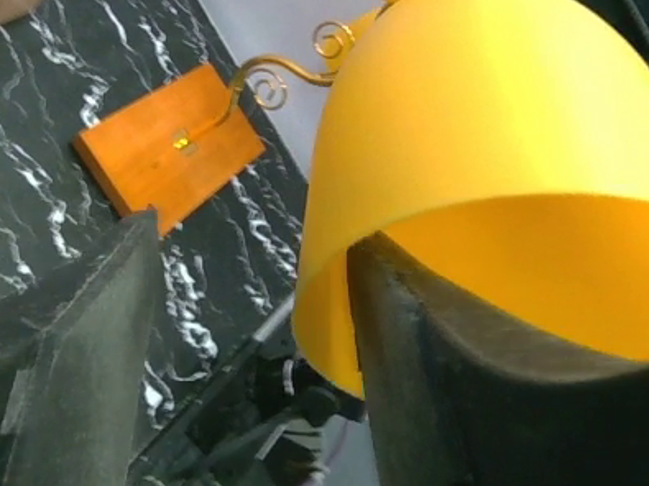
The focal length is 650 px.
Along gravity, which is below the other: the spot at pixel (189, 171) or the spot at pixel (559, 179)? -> spot at pixel (189, 171)
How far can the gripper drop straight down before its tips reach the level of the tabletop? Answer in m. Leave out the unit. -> 0.382
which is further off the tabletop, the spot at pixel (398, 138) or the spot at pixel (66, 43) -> spot at pixel (398, 138)
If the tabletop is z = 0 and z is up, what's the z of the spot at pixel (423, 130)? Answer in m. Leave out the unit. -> 0.433
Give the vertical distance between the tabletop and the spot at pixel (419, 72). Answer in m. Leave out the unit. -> 0.431
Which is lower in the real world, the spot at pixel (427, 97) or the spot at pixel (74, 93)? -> spot at pixel (74, 93)
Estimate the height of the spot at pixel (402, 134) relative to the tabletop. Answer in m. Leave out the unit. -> 0.429
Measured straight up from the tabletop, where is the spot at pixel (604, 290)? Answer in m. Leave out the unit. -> 0.433
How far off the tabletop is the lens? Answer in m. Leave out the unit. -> 0.484
